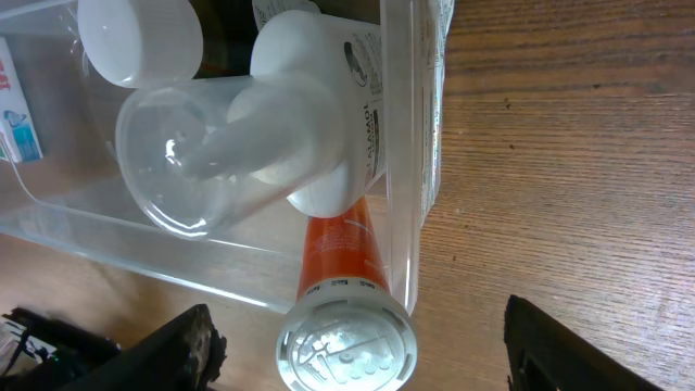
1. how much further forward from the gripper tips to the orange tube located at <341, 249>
~0.017 m
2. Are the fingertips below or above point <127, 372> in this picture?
above
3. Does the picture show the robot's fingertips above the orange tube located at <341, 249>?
no
